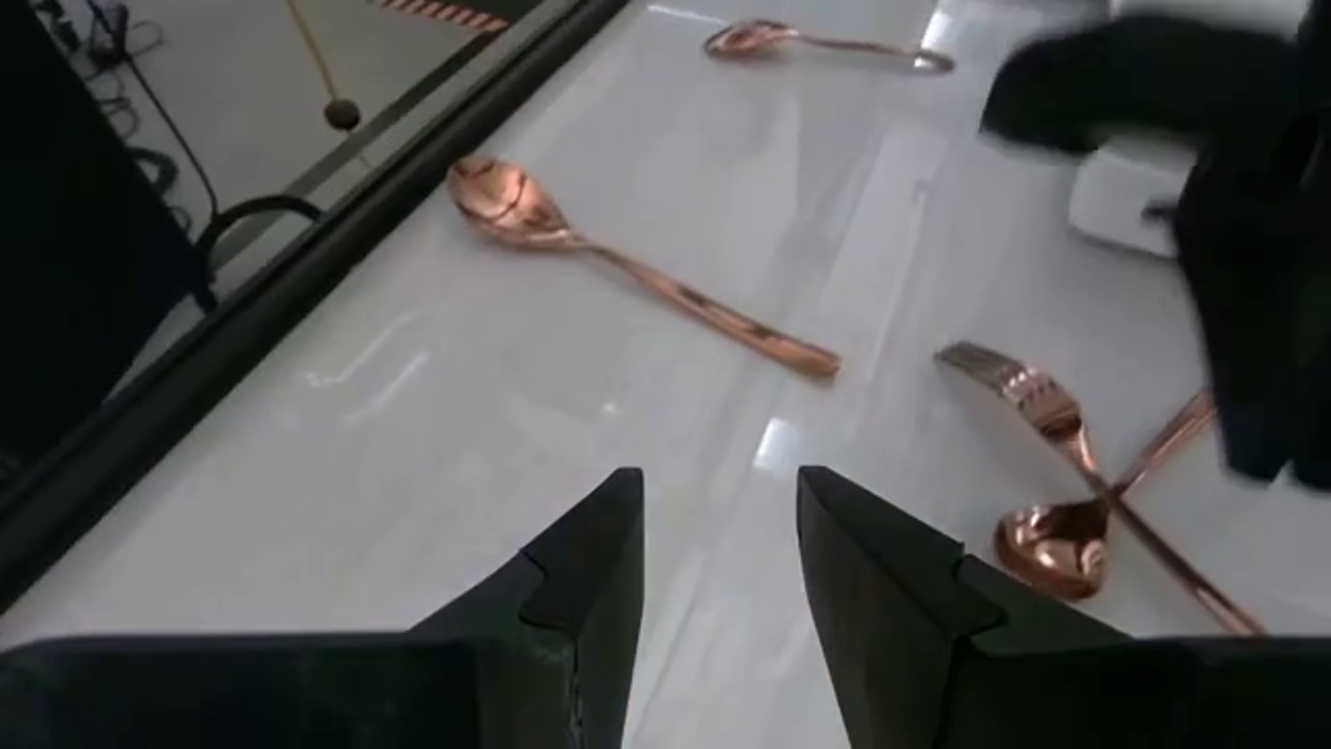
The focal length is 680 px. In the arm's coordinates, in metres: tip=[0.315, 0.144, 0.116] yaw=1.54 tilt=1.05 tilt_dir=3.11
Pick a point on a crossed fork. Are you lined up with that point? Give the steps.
Crossed fork: at (1024, 392)
Spot straight below the gripper: (704, 708)
Offset right in the image ≈ 0.126 m
Offset up in the image ≈ 0.106 m
Image right, in the arm's axes = (cos(yaw), sin(yaw)) = (cos(1.54), sin(1.54)) = (0.031, 1.000)
Image up, in the arm's axes = (-sin(yaw), cos(yaw)) = (-1.000, 0.031)
Move = offset right · image right + offset up · image up = 0.126 · (0.031, 1.000) + 0.106 · (-1.000, 0.031) = (-0.102, 0.129) m
New position = tip + move = (0.315, 0.144) + (-0.102, 0.129) = (0.213, 0.273) m
Length of the move = √((-0.102)² + 0.129²) = 0.164 m
Lined up (within 0.02 m)? 0.164 ≥ 0.02, so no
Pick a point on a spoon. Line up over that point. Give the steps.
Spoon: at (622, 254)
Spot straight below the gripper: (704, 708)
Offset right in the image ≈ -0.033 m
Offset up in the image ≈ 0.201 m
Image right, in the arm's axes = (cos(yaw), sin(yaw)) = (cos(1.54), sin(1.54)) = (0.031, 1.000)
Image up, in the arm's axes = (-sin(yaw), cos(yaw)) = (-1.000, 0.031)
Move = offset right · image right + offset up · image up = -0.033 · (0.031, 1.000) + 0.201 · (-1.000, 0.031) = (-0.202, -0.027) m
New position = tip + move = (0.315, 0.144) + (-0.202, -0.027) = (0.113, 0.117) m
Length of the move = √((-0.202)² + (-0.027)²) = 0.204 m
Already lined up (within 0.02 m)? 0.204 ≥ 0.02, so no
